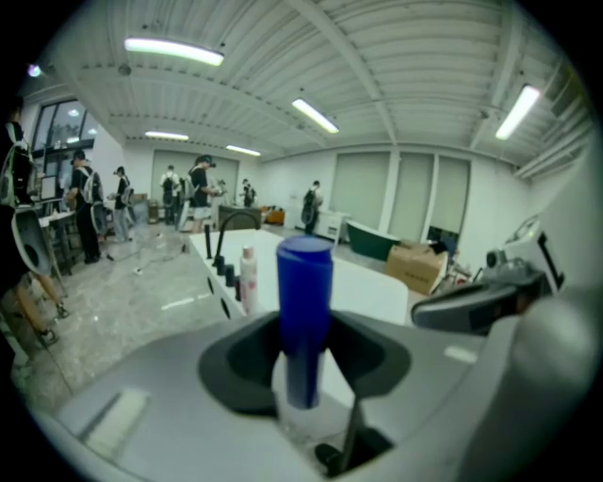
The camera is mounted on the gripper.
point (323, 180) depth from viewpoint - 4.1 m
point (425, 168) depth from viewpoint - 2.4 m
farther target (point (319, 246), the tub at (371, 242)) - the tub at (371, 242)
